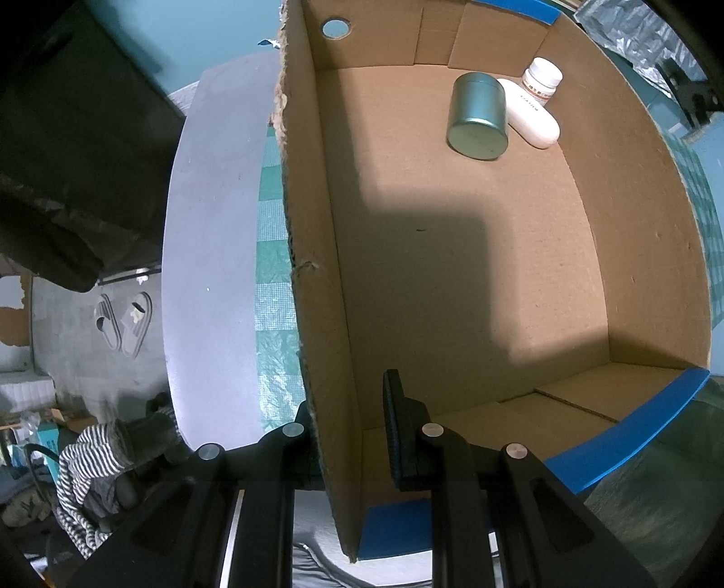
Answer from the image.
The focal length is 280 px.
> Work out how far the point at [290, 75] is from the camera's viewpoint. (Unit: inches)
Maybe 2.8 inches.
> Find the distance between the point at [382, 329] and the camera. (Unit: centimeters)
It's about 16.7 centimeters away.
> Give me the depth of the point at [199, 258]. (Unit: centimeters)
I'd say 17.2 centimeters.
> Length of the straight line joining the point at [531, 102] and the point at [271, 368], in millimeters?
~288 millimeters
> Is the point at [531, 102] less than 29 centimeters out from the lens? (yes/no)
yes
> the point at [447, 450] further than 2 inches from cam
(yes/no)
yes
